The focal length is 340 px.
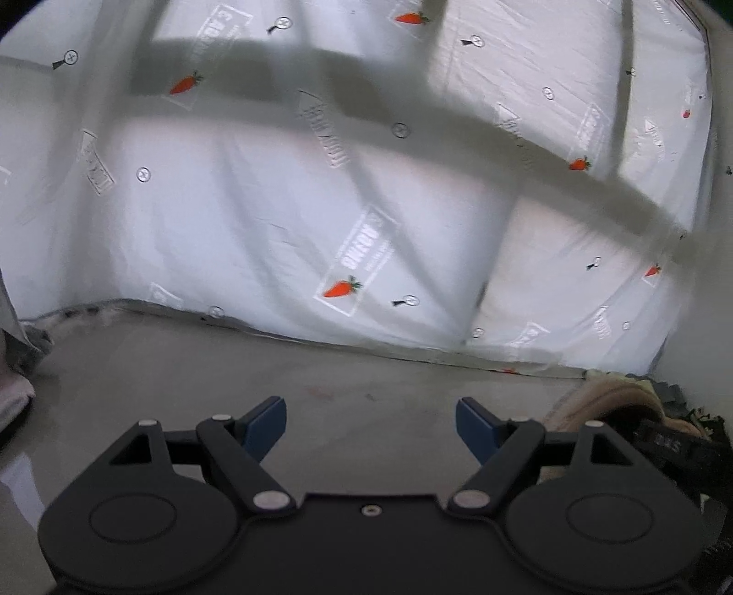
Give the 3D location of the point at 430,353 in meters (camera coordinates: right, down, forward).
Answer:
(0.130, 0.083, 0.753)

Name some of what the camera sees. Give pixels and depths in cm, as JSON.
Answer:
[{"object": "white plastic cover", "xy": [321, 206], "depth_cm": 58.1}]

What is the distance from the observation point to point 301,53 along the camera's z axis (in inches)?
17.72

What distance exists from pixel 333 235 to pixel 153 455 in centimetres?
56.9

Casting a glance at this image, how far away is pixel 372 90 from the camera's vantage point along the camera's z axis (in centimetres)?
50.1

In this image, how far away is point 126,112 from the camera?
427 mm

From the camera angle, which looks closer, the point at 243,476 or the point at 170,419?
the point at 243,476

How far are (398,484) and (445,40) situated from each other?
753 mm

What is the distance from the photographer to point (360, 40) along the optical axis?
1.491 ft

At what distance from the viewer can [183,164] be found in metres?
0.504

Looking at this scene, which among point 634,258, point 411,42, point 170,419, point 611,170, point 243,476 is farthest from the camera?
point 634,258

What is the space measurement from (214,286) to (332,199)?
11.20 inches

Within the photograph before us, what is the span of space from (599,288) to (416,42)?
74.2cm

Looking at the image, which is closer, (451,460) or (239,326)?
(451,460)

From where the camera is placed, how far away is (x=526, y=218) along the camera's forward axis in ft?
2.145

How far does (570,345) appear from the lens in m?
0.836

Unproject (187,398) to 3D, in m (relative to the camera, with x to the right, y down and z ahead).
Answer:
(-0.284, 0.127, 0.458)

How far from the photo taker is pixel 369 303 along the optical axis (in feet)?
2.232
